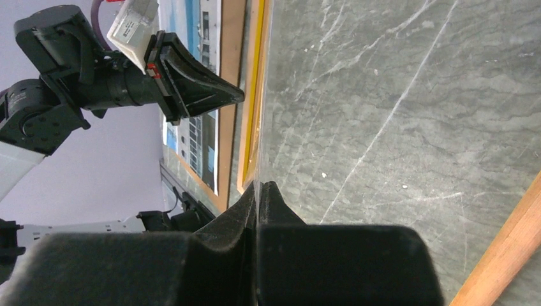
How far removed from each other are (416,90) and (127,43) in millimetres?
273

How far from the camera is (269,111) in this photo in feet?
1.272

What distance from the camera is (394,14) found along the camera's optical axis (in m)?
0.231

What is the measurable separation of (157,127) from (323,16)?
67.6cm

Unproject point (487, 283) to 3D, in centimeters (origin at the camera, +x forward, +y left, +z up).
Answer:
(20.6, -16.0, -9.9)

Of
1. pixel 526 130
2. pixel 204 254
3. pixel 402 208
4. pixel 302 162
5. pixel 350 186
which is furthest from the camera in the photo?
pixel 302 162

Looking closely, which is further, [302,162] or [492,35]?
[302,162]

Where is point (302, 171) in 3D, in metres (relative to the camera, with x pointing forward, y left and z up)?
(0.359, -0.035, -0.026)

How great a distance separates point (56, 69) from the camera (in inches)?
11.93

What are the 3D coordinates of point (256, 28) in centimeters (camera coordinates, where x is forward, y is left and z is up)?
(35.8, 2.4, 16.0)

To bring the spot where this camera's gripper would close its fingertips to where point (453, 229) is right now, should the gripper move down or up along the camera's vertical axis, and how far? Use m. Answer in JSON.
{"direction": "down", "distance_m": 0.046}

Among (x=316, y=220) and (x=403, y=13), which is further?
(x=316, y=220)

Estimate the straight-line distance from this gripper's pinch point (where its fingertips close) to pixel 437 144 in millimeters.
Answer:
159

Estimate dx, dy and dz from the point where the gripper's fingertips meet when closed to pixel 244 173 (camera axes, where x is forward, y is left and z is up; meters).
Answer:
(0.294, 0.044, -0.016)

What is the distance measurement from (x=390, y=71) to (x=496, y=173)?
0.113 meters

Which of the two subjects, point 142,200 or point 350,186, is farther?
point 142,200

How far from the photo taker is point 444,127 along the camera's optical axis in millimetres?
218

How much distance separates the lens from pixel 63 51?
294mm

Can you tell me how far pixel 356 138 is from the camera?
0.284m

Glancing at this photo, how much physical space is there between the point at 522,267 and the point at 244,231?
21.8cm

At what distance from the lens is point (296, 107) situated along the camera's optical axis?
1.129ft

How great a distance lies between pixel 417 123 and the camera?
234 millimetres

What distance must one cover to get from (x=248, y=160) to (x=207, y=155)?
0.163 m

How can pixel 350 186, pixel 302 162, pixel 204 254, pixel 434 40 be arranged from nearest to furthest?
pixel 204 254
pixel 434 40
pixel 350 186
pixel 302 162

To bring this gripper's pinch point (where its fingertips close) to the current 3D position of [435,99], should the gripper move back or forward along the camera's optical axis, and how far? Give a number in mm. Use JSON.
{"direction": "forward", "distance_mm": 69}

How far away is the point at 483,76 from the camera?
0.629 ft
